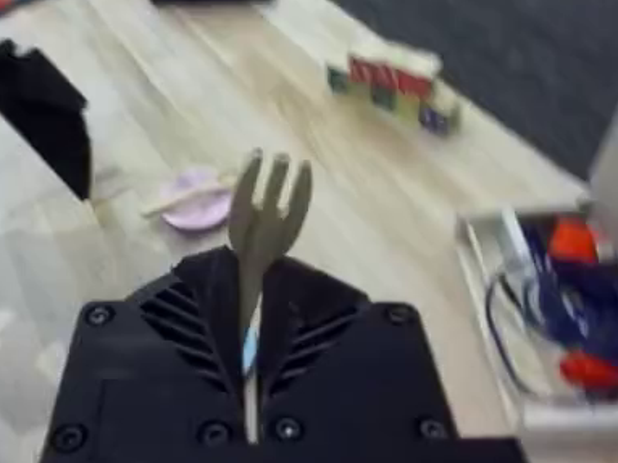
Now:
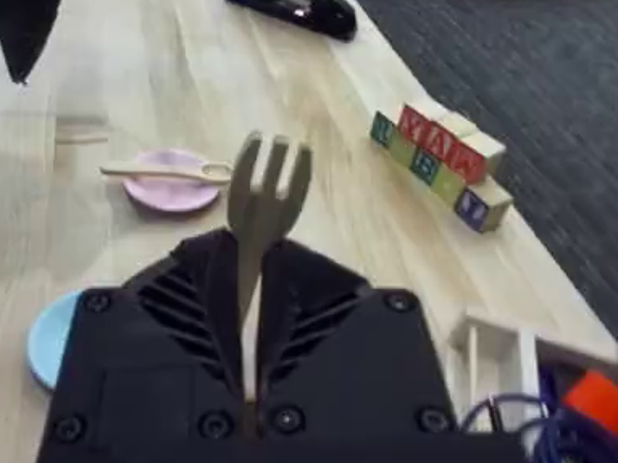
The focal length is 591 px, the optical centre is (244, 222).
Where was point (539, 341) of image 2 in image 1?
[518, 214]
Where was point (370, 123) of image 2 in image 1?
[324, 73]
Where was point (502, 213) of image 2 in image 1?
[459, 116]
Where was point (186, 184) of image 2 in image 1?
[210, 196]
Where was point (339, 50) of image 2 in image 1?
[267, 10]
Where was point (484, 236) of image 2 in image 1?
[452, 136]
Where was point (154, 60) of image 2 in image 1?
[125, 94]
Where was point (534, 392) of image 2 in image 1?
[526, 255]
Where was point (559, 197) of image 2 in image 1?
[504, 22]
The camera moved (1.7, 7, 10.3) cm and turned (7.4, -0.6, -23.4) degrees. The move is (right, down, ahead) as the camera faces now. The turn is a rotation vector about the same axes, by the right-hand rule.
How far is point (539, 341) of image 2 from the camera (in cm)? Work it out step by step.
In image 1: (518, 214)
Lens distortion: small
Corrected for the turn = (518, 214) rotated by (-7.4, 0.6, 23.4) degrees = (495, 403)
Disparity in y = 403 - 341 = 62 px
Pixels from centre = 403 - 222 = 181 px
Depth = (focal length * move down - pixels from centre * move ahead) / disparity = (591 * 7 - 181 * 10.3) / 62 = (4137 - 1864.3) / 62 = 2272.7 / 62 = 36.7 cm
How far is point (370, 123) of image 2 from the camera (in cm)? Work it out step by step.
In image 1: (324, 73)
Lens distortion: small
Corrected for the turn = (324, 73) rotated by (-7.4, 0.6, 23.4) degrees = (365, 194)
Disparity in y = 194 - 123 = 71 px
Pixels from centre = 194 - 222 = -28 px
Depth = (focal length * move down - pixels from centre * move ahead) / disparity = (591 * 7 - (-28) * 10.3) / 71 = (4137 - (-288.4)) / 71 = 4425.4 / 71 = 62.3 cm
